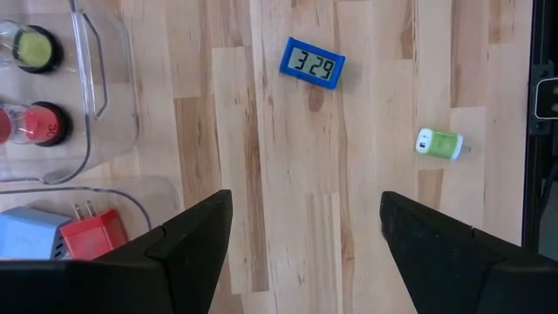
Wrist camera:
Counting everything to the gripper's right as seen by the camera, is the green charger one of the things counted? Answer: yes
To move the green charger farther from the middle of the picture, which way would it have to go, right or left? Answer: right
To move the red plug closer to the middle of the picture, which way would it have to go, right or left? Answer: right
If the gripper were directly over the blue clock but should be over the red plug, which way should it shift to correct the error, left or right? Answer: left
